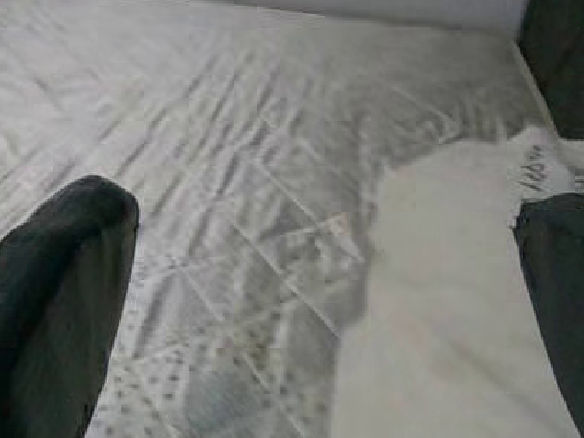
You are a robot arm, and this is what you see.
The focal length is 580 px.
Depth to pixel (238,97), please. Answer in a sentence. The distance between the lens and pixel (238,97) is 1015 millimetres.
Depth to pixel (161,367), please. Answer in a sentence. The distance between the lens and pixel (161,367) is 564 millimetres.
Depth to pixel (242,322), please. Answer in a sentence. The distance between the lens and pixel (242,322) is 619 millimetres.
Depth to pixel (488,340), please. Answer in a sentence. The distance between the lens and pixel (488,340) is 416 millimetres.
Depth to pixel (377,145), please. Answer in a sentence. The distance between the lens and pixel (377,145) is 922 millimetres.
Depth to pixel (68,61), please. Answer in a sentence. The distance between the lens and pixel (68,61) is 1086 millimetres.
